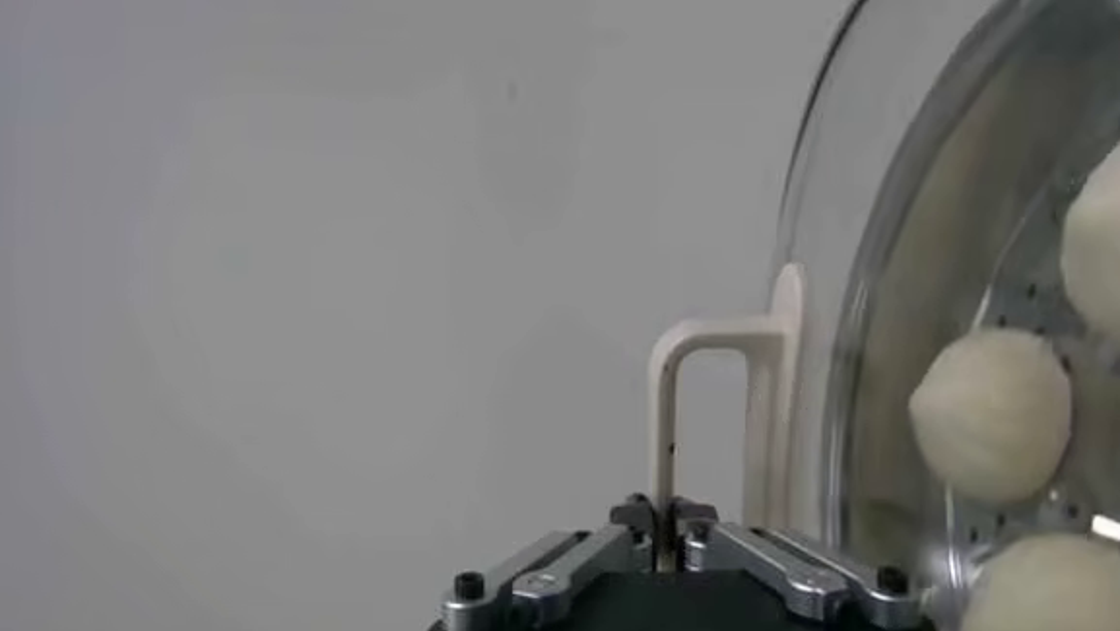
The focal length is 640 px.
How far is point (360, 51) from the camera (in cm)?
53.1
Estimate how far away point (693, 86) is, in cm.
53.1
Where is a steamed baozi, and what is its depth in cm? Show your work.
Pixel: (990, 412)
Edges: (990, 329), (990, 503)
Span in pixels = 503 - 329 = 174 px
Physical span: about 8.1 cm
Distance from the camera = focal length * physical span / span in pixels = 640 * 8.1 / 174 = 29.8 cm
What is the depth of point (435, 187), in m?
0.549
